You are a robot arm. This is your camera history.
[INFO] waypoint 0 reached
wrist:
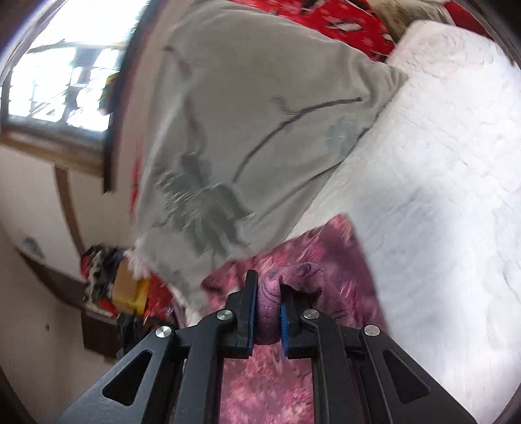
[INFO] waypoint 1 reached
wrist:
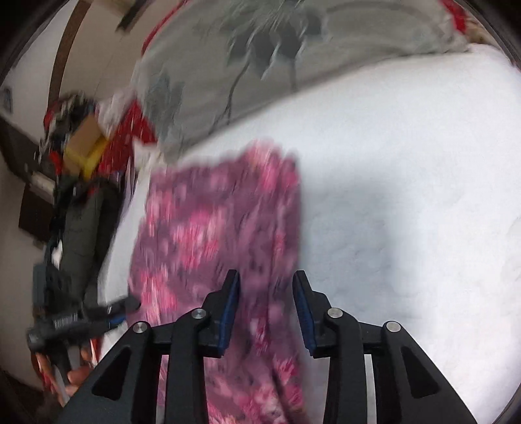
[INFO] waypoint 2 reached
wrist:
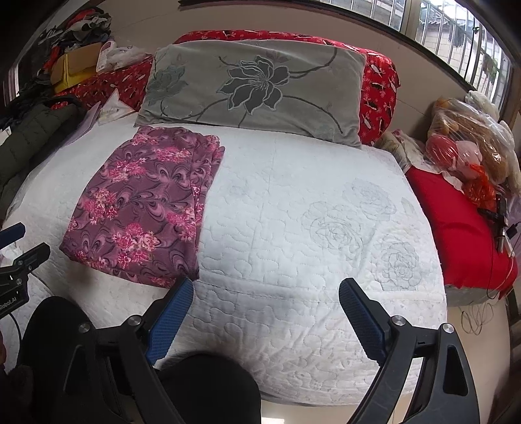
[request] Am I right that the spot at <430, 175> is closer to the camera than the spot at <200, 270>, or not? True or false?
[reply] false
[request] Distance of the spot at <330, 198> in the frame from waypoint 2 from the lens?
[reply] 33.1 cm
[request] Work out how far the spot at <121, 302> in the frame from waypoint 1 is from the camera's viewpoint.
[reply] 16.8 cm
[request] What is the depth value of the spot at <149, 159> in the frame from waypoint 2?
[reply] 26.6 cm
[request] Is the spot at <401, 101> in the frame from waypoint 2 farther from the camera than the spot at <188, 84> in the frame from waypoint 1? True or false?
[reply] true
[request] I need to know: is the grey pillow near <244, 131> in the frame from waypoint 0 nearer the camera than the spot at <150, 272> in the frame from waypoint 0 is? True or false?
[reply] true
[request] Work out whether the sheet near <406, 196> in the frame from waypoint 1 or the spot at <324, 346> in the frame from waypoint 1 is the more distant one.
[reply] the sheet near <406, 196> in the frame from waypoint 1
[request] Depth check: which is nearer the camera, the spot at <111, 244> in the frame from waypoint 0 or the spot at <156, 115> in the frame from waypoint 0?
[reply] the spot at <156, 115> in the frame from waypoint 0
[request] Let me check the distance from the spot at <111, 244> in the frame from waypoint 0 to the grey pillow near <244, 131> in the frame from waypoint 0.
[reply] 114.7 cm
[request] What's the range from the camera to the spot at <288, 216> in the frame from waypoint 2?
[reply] 29.3 cm
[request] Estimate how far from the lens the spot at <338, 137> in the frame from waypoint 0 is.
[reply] 19.1 cm
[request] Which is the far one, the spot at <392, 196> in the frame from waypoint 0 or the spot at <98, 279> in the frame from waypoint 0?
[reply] the spot at <98, 279> in the frame from waypoint 0
